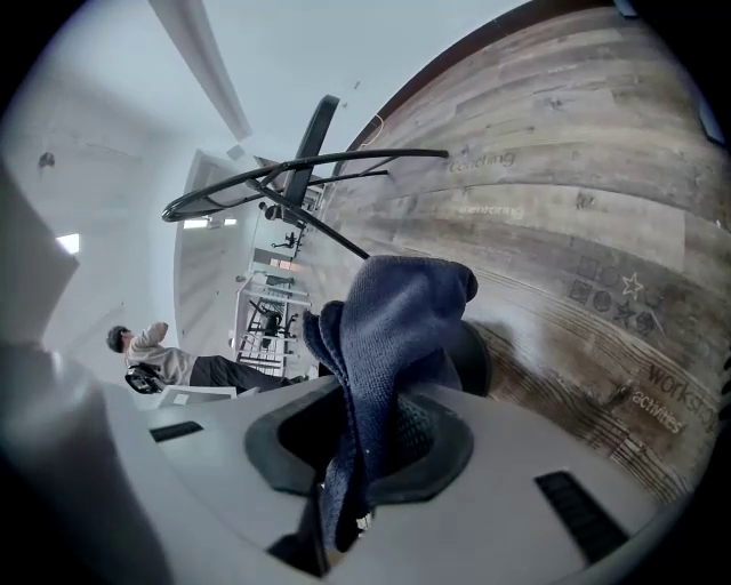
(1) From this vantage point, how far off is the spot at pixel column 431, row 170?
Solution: about 50.9 cm
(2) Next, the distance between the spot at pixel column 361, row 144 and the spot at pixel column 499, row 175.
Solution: about 177.8 cm
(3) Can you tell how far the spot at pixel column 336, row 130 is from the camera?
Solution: about 137.2 cm
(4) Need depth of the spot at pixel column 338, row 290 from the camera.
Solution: about 114.0 cm
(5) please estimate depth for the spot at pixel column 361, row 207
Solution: about 106.4 cm
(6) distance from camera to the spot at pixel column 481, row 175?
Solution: about 33.5 cm
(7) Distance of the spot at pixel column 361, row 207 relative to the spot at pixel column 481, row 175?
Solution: about 83.2 cm
